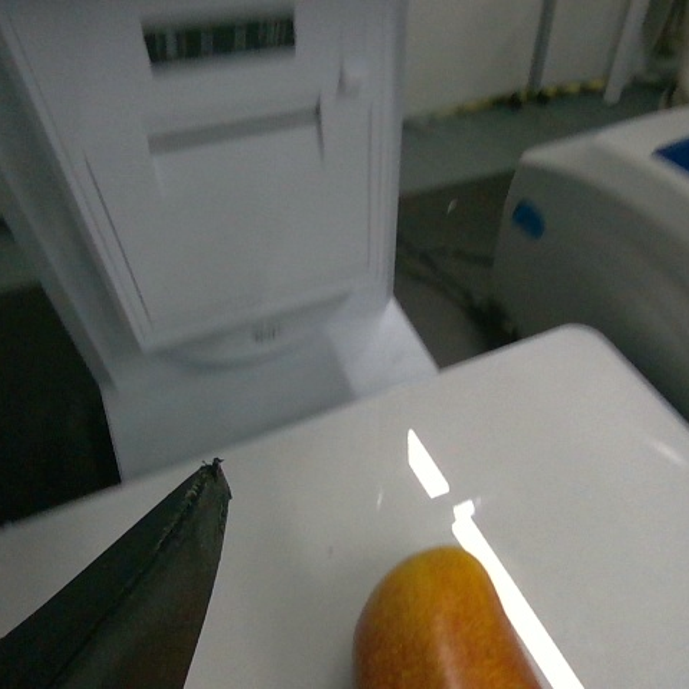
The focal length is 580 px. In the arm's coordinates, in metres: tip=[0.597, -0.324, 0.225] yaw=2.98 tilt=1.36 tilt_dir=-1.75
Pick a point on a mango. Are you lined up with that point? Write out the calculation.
Mango: at (432, 630)
Where the gripper would land if it went straight down: below the picture
Offset right in the picture ~ 0.005 m
Offset up in the picture ~ 0.020 m
Picture right, in the arm's axes = (cos(yaw), sin(yaw)) = (cos(2.98), sin(2.98)) = (-0.987, 0.161)
Picture up, in the arm's axes = (-sin(yaw), cos(yaw)) = (-0.161, -0.987)
Move = offset right * picture right + offset up * picture up = 0.005 * (-0.987, 0.161) + 0.020 * (-0.161, -0.987) = (-0.008, -0.019) m
Goal = tip + move = (0.597, -0.324) + (-0.008, -0.019) = (0.589, -0.343) m
Distance to move = sqrt((-0.008)**2 + (-0.019)**2) = 0.021 m
Lined up (within 0.02 m)? 0.021 >= 0.02, so no
